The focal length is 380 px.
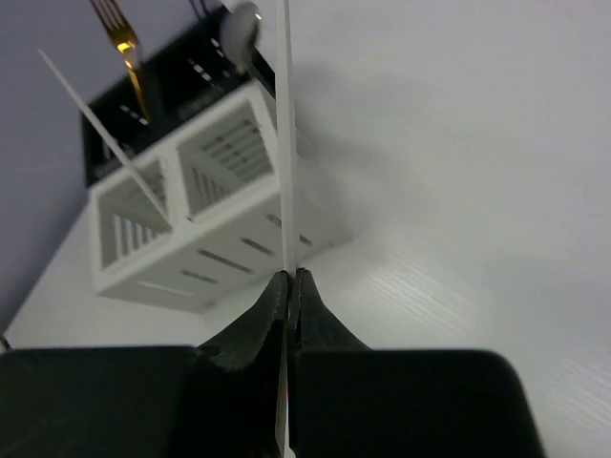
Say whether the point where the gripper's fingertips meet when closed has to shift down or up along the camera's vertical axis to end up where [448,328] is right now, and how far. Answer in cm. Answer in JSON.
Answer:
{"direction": "down", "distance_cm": 5.9}

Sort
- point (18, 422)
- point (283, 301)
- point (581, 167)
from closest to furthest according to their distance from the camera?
point (18, 422) → point (283, 301) → point (581, 167)

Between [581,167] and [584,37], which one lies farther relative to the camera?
[584,37]

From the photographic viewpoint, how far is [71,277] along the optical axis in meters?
0.53

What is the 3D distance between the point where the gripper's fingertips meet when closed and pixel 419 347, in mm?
200

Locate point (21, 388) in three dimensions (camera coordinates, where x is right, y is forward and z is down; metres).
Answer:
(-0.025, 0.032, 0.014)

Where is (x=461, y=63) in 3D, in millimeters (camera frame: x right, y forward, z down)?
(154, 372, -168)

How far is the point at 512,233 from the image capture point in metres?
0.30

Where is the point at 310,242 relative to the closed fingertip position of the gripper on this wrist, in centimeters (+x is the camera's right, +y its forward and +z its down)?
(0.8, 19.3, -0.9)

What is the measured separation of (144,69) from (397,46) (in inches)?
10.44

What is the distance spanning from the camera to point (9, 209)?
0.51 m

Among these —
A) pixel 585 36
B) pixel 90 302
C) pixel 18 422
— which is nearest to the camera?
pixel 18 422

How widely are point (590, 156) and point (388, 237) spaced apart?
0.17m

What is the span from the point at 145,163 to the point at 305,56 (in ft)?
0.83

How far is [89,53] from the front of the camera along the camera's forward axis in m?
0.49

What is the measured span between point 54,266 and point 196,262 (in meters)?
0.38

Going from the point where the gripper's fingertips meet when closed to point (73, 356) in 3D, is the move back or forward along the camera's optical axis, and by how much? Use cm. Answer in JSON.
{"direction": "back", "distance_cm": 11.5}

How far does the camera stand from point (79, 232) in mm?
551

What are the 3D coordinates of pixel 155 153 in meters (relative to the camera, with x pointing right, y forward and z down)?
(-0.131, 0.324, -0.068)

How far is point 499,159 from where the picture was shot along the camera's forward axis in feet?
1.07

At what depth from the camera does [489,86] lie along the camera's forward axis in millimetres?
353

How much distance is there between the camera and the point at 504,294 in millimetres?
293

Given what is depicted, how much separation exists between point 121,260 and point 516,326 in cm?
30.8

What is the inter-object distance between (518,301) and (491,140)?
144 mm

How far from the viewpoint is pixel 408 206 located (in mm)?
349

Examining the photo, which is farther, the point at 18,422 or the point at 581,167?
the point at 581,167
